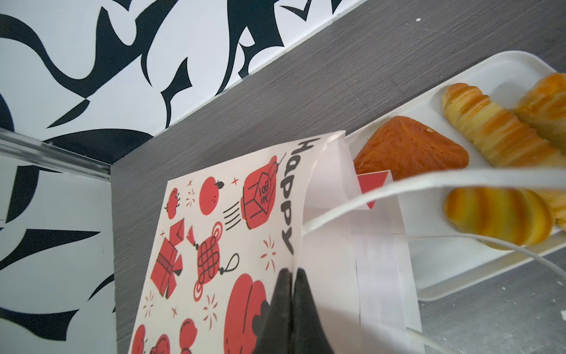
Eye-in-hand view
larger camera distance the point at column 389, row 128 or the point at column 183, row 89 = point at column 183, row 89
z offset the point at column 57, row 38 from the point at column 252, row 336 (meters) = 0.189
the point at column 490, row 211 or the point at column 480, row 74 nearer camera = point at column 490, row 211
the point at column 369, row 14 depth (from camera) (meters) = 0.392
